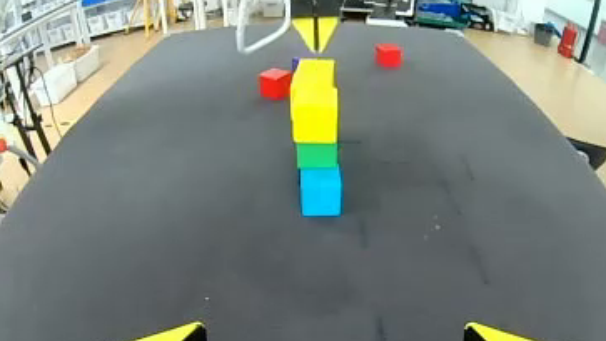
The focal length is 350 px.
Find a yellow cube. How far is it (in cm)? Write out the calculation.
Location: (313, 104)
Opposite edges: (314, 87), (314, 142)
Size in the image = 142 - 87 = 55 px
Physical size ≈ 3.9 cm
Depth = focal length * physical size / size in the image = 350 * 3.9 / 55 = 24.8 cm
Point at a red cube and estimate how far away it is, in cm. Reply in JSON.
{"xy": [276, 82], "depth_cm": 41.0}
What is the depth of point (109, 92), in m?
0.447
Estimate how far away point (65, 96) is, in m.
2.258
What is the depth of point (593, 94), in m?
2.685
